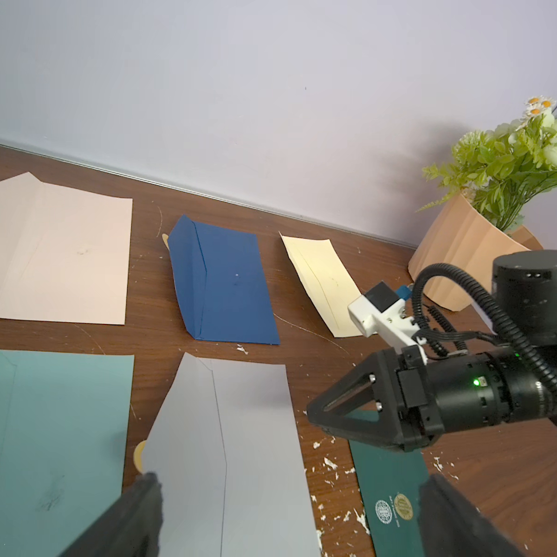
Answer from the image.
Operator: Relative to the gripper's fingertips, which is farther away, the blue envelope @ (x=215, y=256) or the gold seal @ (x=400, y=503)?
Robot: The blue envelope.
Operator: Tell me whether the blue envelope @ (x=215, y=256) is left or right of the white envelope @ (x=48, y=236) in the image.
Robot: Right.
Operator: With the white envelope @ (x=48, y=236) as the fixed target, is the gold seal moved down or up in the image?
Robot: Up.
